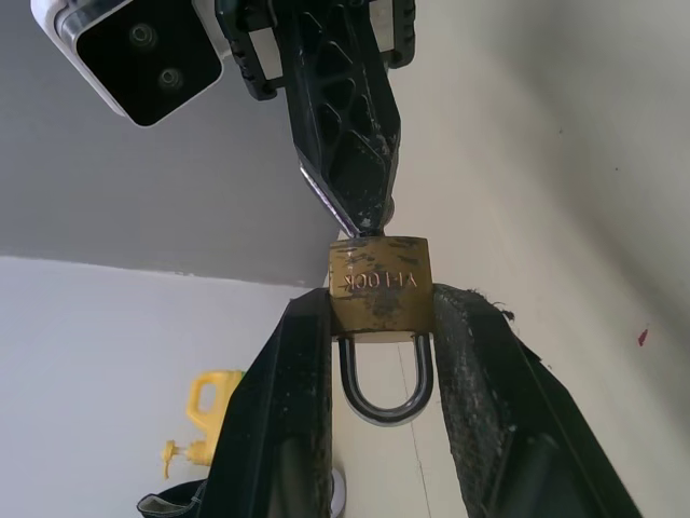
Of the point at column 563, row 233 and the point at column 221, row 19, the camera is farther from the point at column 563, row 233.
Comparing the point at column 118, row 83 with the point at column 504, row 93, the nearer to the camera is the point at column 118, row 83.
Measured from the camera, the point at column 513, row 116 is twenty-six centimetres away.
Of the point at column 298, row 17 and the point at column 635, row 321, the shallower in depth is the point at column 298, row 17.
